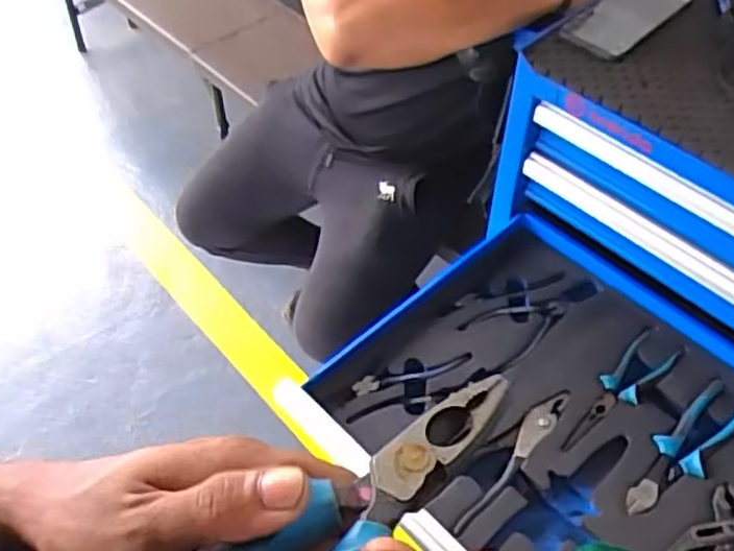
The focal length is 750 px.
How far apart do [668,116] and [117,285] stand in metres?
1.43

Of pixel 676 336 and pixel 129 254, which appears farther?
pixel 129 254

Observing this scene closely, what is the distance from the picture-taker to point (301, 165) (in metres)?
1.32

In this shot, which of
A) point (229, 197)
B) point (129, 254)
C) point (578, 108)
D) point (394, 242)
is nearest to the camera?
point (578, 108)

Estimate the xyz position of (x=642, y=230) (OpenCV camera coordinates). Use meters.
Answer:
(0.307, -0.051, 0.840)

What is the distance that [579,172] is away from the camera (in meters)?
0.85

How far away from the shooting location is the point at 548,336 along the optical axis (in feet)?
2.83

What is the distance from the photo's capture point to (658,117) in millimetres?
733

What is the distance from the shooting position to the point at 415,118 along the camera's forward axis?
1160 millimetres

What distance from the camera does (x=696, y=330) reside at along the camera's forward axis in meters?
0.86

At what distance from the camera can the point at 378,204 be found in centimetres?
123.7

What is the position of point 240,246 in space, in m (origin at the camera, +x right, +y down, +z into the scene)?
(-0.259, -0.059, 1.520)

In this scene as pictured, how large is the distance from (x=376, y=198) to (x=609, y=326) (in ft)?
1.60

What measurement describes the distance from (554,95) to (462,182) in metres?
0.37

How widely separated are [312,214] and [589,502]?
1.00 meters

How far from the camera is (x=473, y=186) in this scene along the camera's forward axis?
114.2cm

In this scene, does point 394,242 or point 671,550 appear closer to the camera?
point 671,550

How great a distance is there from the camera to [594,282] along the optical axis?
910 millimetres

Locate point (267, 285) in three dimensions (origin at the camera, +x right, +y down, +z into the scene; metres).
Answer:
(-0.235, 0.023, 1.756)

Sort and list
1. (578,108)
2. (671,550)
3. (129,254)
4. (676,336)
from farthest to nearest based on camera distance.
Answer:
(129,254) → (676,336) → (578,108) → (671,550)

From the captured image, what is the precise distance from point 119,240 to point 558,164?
1353 mm

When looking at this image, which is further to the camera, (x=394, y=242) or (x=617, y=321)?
(x=394, y=242)

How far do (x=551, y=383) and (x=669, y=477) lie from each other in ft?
0.48
